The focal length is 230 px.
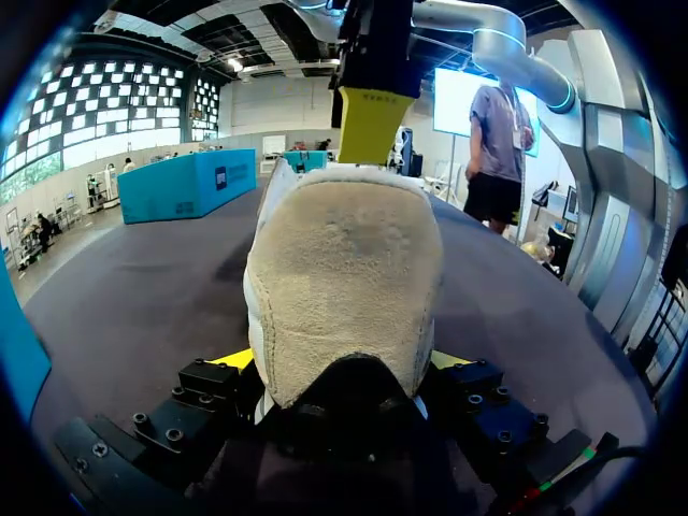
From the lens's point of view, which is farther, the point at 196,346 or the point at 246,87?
the point at 246,87

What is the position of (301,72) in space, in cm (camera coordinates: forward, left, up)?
(461.0, 113.7, 532.0)

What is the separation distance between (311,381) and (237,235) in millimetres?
309

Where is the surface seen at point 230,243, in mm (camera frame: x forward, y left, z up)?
(299, 161, 28)

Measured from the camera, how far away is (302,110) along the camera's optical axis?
516.2 centimetres

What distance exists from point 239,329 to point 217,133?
7540 millimetres

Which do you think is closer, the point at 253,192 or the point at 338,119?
the point at 338,119

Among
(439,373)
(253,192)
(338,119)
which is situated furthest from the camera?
(253,192)

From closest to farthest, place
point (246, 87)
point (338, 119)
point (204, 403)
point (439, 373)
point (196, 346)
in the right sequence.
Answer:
1. point (204, 403)
2. point (439, 373)
3. point (196, 346)
4. point (338, 119)
5. point (246, 87)

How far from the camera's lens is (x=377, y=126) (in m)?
0.077

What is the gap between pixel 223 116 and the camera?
5.109 metres

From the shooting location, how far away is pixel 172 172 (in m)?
0.352

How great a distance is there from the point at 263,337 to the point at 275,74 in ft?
24.196

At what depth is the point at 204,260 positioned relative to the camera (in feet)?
0.816

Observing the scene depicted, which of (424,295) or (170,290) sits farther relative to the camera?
(170,290)

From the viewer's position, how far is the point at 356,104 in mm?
71

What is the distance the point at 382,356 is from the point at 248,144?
22.274 ft

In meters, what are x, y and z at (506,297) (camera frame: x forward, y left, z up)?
(0.209, -0.189, -0.039)

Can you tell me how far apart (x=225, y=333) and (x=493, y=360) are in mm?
208

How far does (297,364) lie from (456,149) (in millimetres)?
4279

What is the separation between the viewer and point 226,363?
7.9 centimetres

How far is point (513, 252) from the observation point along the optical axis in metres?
0.332

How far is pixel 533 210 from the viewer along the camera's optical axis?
2.135m
